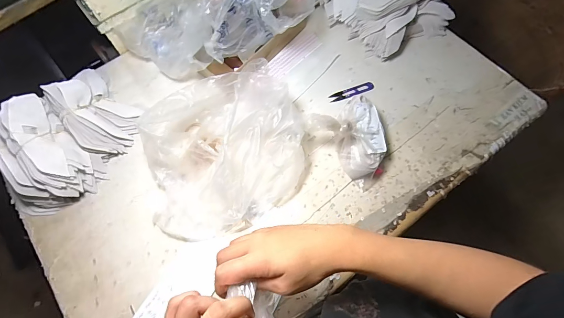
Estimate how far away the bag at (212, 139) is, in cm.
55.4
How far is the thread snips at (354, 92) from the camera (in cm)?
68.2
